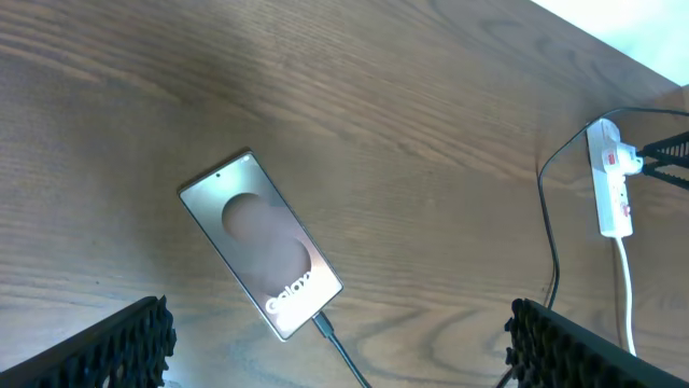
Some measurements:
For the next grasp on the phone seen at (235, 204), shift left or shift right? Use a full sentence.
Answer:
Measured against the claw, the phone seen at (235, 204) lies left.
How far is it, along the gripper's heading, from the fingertips to the phone seen at (235, 204)? Report lengths in cm. Use a full sentence.
Answer:
In the gripper's forward direction, the gap from the tips to the phone seen at (235, 204) measures 21.3 cm.
